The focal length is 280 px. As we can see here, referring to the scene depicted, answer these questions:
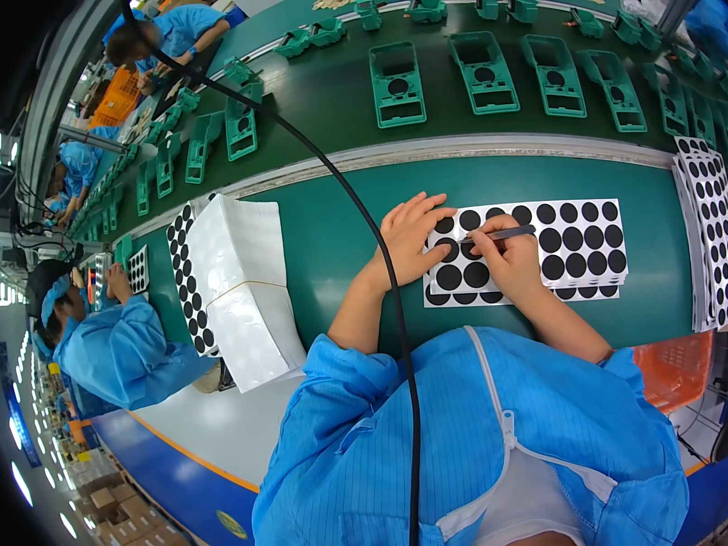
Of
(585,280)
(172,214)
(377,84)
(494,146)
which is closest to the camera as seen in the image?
(585,280)

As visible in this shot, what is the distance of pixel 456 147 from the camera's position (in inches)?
15.01

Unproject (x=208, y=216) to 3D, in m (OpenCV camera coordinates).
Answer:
(-0.264, -0.096, 0.416)

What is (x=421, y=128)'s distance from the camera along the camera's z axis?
43.7 cm

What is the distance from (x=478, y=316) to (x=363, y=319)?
0.160 meters

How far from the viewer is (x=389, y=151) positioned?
16.34 inches

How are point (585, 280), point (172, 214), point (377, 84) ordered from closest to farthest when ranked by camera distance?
point (585, 280) → point (377, 84) → point (172, 214)

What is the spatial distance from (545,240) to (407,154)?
0.241 m

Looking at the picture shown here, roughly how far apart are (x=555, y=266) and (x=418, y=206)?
0.210m

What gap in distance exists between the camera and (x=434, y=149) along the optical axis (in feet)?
1.285

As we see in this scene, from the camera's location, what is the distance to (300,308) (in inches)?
17.89

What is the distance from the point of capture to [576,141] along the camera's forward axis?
31.4 centimetres

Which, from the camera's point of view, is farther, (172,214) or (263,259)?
(172,214)

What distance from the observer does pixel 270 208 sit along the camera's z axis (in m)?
0.471

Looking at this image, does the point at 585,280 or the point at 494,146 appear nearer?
the point at 585,280

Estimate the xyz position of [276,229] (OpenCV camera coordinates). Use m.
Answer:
(-0.152, -0.076, 0.465)

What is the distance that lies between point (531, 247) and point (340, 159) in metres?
0.324

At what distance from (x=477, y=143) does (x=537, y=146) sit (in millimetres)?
97

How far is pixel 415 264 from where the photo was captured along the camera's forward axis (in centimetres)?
34.4

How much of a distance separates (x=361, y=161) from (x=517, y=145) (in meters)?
0.250

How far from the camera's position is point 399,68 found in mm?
428

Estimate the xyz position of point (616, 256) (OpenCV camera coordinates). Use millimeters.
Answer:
(362, -29, 283)

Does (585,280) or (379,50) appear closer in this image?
(585,280)
